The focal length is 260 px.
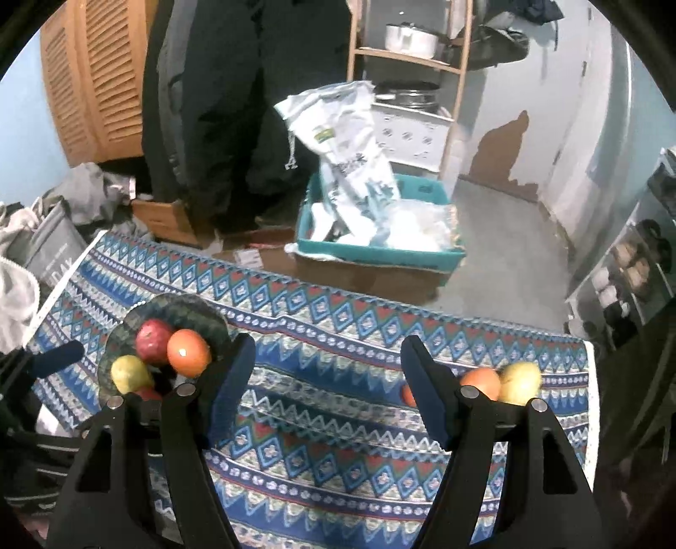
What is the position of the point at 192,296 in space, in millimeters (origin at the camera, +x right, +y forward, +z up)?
(-227, 399, -40)

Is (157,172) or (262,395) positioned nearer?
(262,395)

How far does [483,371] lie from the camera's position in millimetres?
280

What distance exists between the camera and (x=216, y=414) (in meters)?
0.068

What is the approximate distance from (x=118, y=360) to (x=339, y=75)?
76.5 centimetres

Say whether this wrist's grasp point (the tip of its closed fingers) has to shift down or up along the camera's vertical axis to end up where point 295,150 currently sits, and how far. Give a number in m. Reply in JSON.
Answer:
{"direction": "up", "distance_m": 0.293}

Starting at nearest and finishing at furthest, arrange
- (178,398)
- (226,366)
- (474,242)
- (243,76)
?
(178,398) → (226,366) → (243,76) → (474,242)

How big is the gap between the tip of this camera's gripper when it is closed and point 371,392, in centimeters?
22.9

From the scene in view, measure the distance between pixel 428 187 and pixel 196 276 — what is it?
60.6 cm

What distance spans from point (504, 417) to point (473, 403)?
14mm

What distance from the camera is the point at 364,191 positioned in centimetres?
51.8

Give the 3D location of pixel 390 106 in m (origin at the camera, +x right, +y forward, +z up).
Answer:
(0.159, 0.539, 0.415)

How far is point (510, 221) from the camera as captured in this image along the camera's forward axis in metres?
1.173

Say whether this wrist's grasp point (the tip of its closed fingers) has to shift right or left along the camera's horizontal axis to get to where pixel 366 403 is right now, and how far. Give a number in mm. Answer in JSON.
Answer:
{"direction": "right", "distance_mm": 50}

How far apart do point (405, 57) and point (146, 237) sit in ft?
3.603

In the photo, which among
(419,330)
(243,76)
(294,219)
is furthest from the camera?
(294,219)

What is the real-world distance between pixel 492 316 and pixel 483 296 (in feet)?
0.295

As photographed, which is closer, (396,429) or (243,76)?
(396,429)

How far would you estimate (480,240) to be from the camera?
1.054m

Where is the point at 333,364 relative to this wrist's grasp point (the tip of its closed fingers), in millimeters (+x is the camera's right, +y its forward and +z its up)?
(8, 202, -85)

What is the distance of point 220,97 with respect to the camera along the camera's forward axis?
401 mm

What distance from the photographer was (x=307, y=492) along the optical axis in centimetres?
22.4

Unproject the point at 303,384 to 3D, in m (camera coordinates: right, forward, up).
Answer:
(-0.029, 0.306, -0.139)

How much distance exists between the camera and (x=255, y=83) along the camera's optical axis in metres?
0.424

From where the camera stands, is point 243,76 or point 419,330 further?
point 243,76

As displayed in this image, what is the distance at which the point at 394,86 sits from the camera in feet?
2.057
